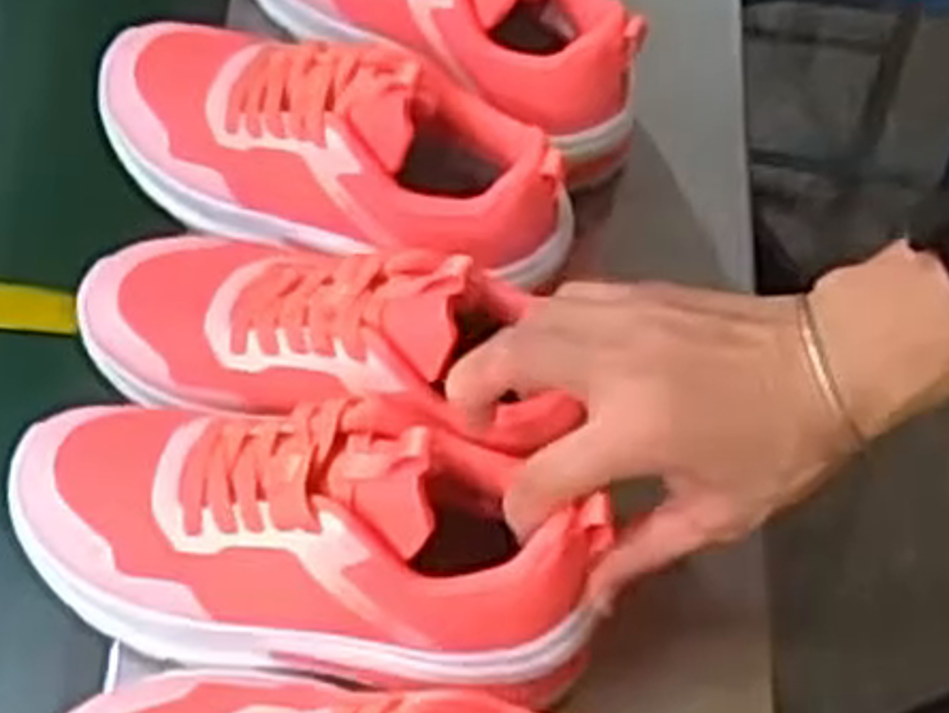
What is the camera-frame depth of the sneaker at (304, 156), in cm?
70.4
